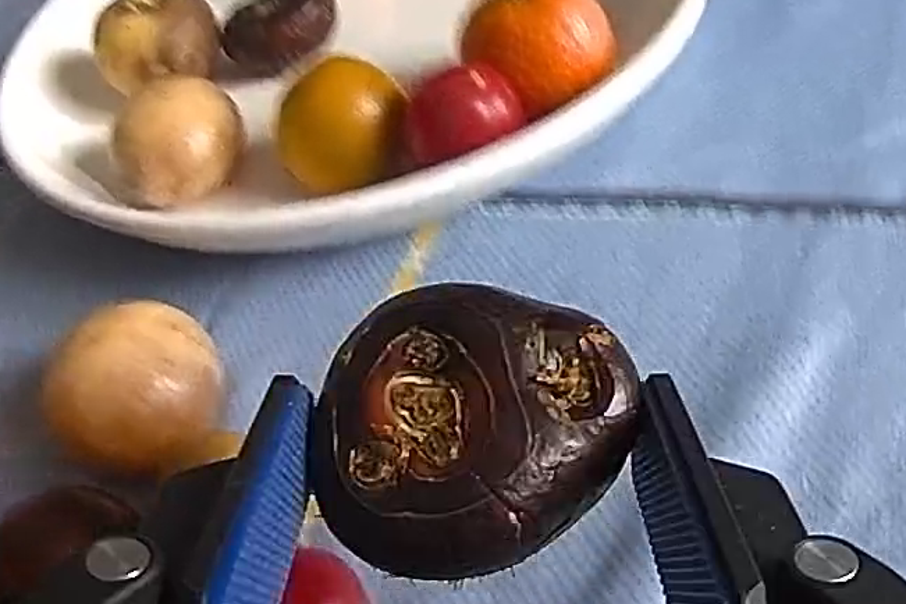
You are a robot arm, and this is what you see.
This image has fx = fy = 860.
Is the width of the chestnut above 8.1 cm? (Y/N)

N

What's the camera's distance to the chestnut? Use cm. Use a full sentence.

The chestnut sits 11.0 cm from the camera.

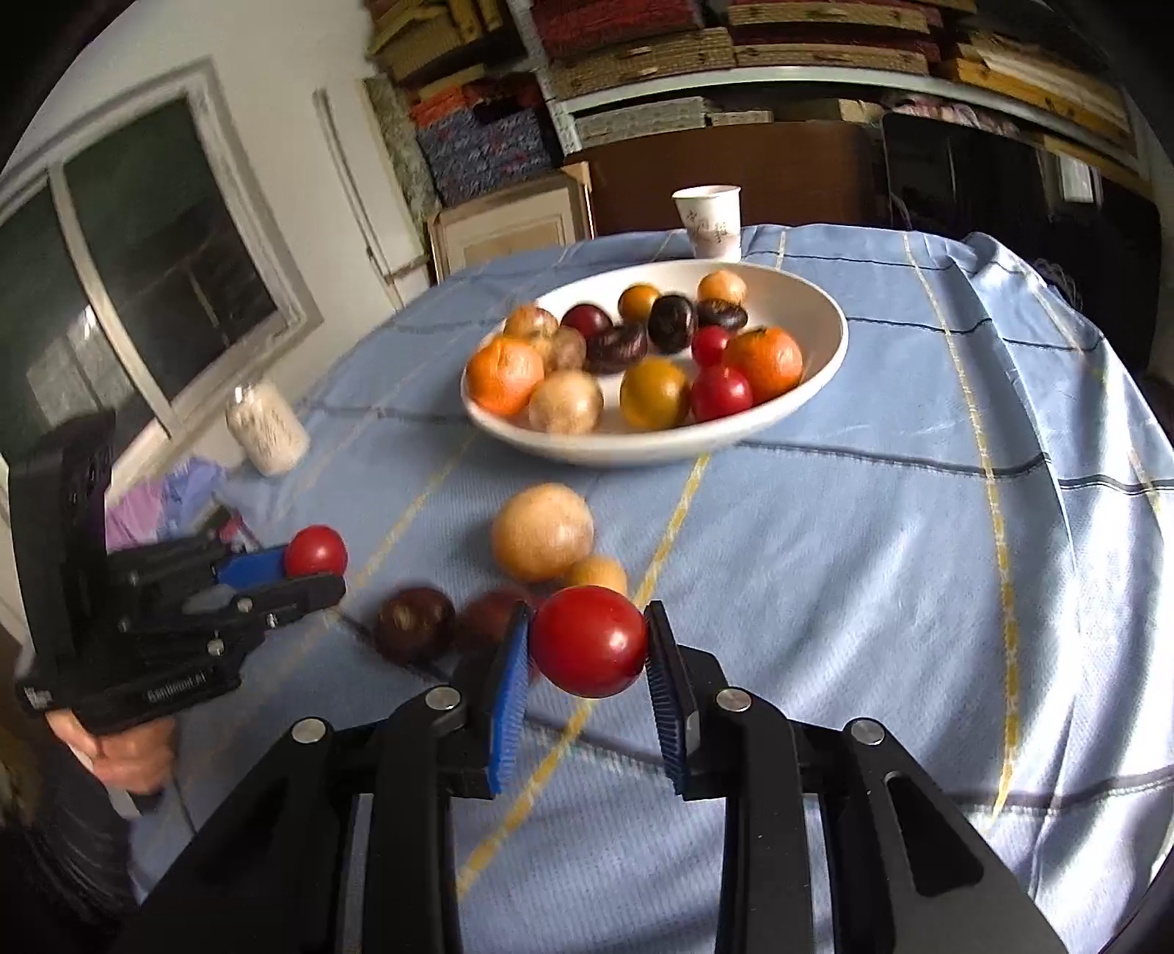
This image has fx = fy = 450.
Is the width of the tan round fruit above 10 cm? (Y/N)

N

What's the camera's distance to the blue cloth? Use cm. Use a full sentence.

The blue cloth sits 16.3 cm from the camera.

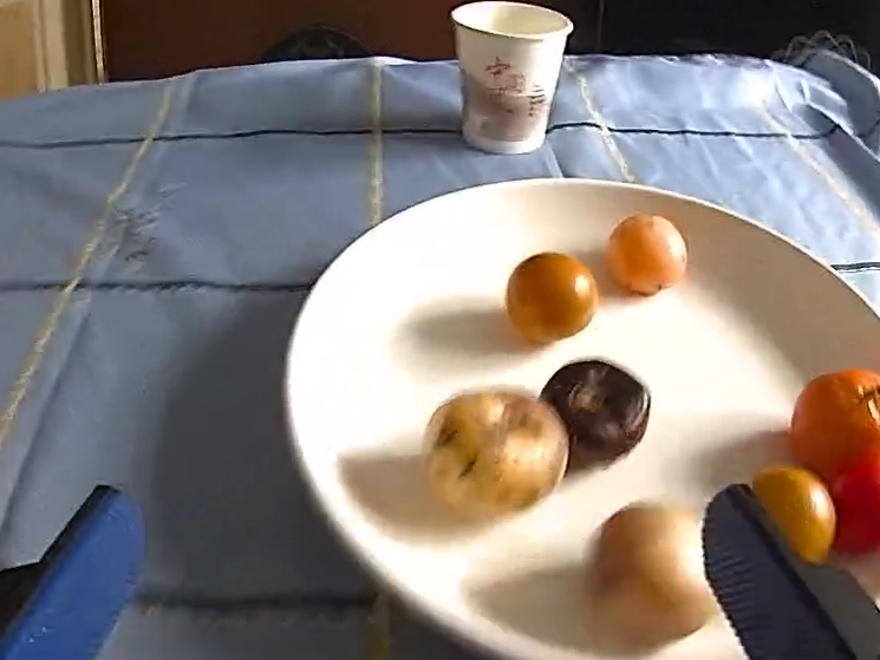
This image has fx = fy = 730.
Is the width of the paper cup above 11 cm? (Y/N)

N

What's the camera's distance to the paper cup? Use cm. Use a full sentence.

The paper cup sits 42.0 cm from the camera.

